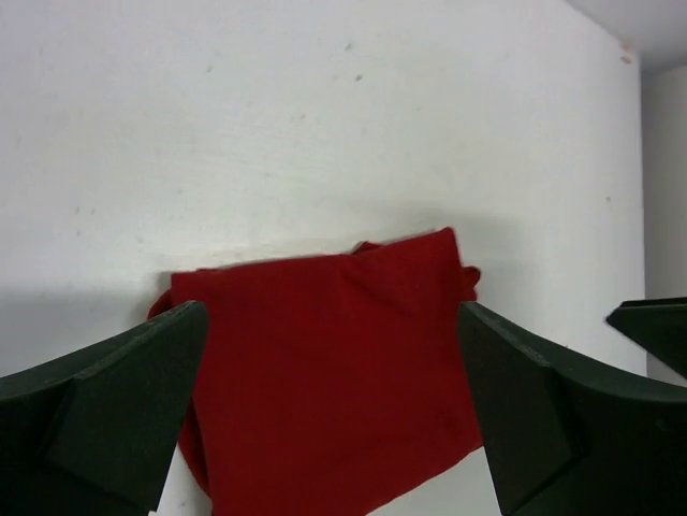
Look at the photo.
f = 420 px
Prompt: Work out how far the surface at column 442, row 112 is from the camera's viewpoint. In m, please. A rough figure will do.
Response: 0.42 meters.

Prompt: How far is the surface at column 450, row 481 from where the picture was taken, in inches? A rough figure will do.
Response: 15 inches.

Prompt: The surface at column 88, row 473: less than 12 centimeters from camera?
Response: Yep.

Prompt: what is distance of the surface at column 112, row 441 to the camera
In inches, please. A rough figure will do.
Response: 4 inches.

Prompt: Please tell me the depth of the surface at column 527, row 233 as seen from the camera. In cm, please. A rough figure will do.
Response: 48 centimeters.

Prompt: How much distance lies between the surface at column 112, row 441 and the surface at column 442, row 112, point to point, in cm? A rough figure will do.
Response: 41 centimeters.

